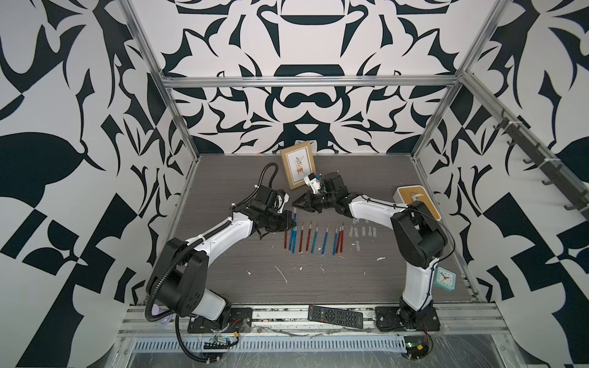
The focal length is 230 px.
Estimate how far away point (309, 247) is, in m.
0.917
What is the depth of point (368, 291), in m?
0.817
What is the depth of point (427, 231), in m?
0.543
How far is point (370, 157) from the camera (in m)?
1.246
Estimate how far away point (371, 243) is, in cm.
93.0
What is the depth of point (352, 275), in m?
0.854
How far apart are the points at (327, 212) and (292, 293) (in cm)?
35.9
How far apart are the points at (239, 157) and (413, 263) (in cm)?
96.3
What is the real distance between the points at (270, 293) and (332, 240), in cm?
30.8
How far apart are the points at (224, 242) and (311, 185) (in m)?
0.431
